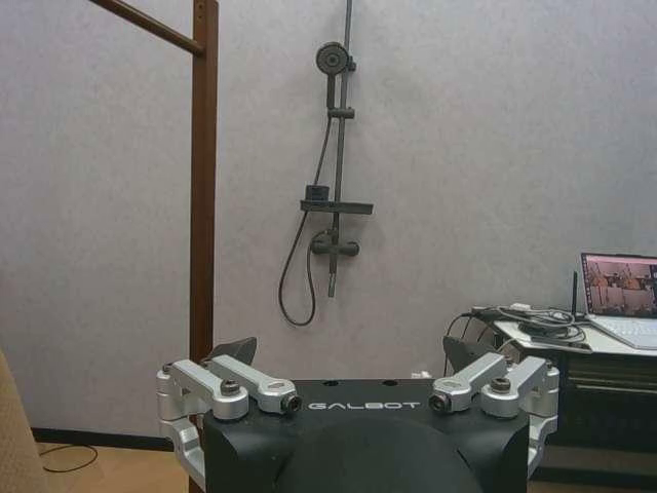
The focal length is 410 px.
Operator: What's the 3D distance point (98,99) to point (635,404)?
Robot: Looks like 2.22 metres.
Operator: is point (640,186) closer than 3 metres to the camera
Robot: Yes
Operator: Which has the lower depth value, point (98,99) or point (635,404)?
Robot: Point (635,404) is closer.
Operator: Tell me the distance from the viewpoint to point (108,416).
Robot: Point (108,416) sits about 1.79 metres away.
